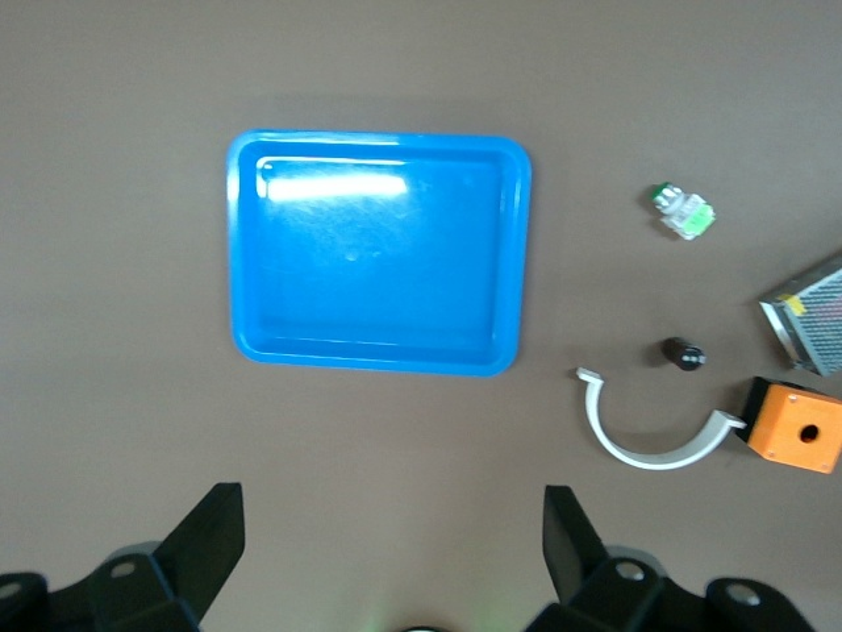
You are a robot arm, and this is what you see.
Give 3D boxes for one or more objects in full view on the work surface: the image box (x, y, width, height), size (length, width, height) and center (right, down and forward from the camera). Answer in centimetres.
1. black knob: [662, 337, 44, 34], [3.2, 2.8, 4.7], [29.2, 4.1, 56.8] cm
2. white curved plastic handle: [576, 367, 170, 103], [19.8, 9.3, 1.7], [27.4, 13.7, 60.3] cm
3. blue plastic tray: [228, 130, 302, 247], [33.0, 26.1, 2.7], [-5.1, -7.0, 58.4] cm

